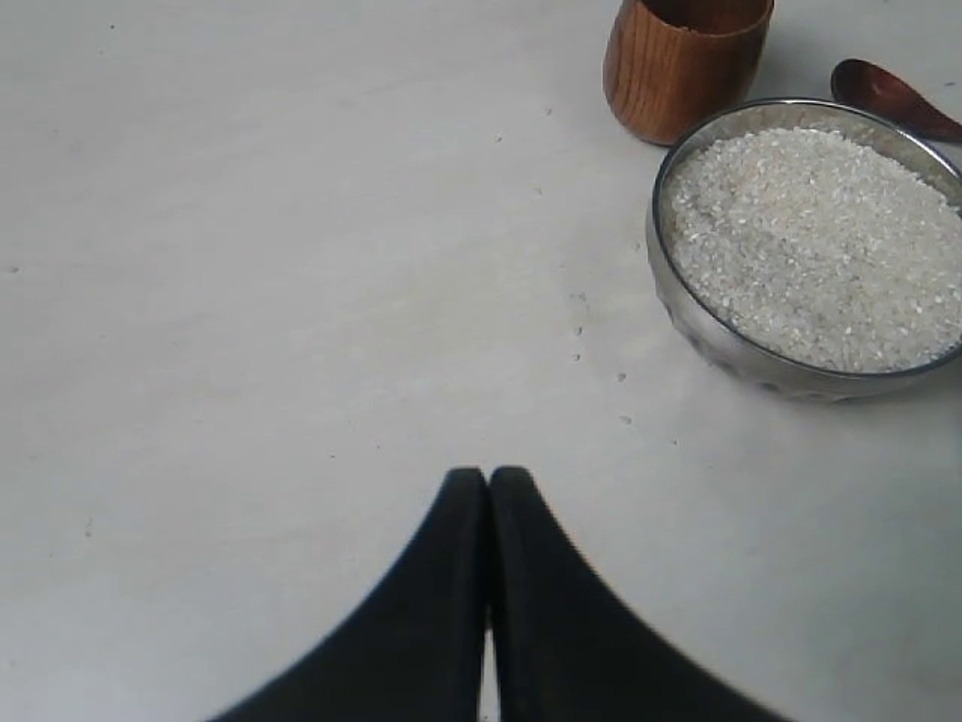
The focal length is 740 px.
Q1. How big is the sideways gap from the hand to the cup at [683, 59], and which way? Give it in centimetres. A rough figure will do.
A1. Right: 9 cm.

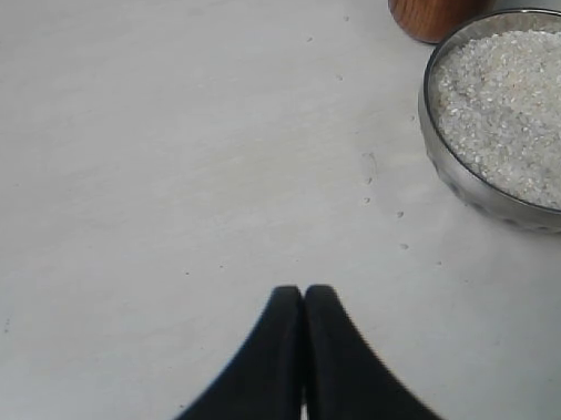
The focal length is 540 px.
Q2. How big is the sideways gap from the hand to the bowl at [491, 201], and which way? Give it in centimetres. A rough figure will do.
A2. Right: 10 cm.

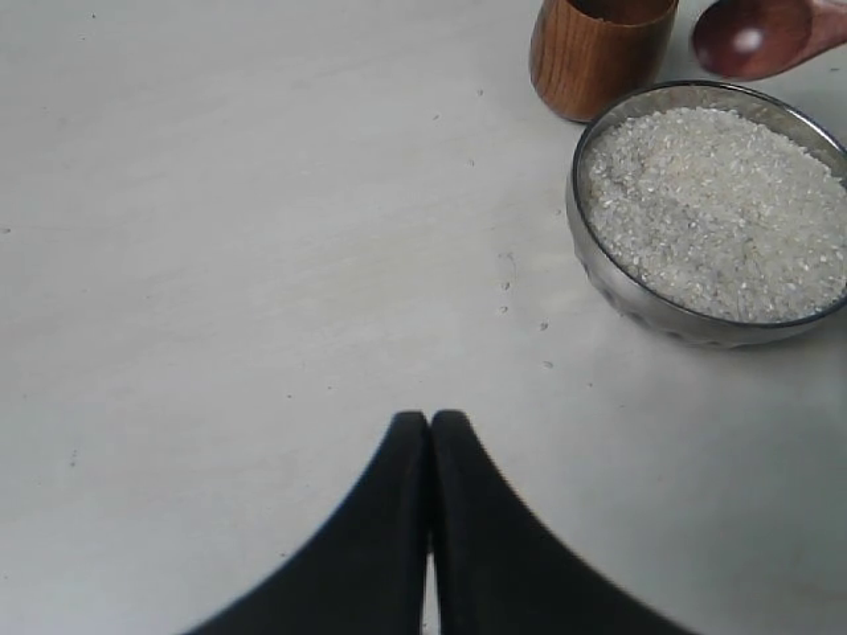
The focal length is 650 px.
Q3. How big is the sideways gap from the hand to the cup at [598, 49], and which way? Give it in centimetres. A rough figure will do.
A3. Right: 9 cm.

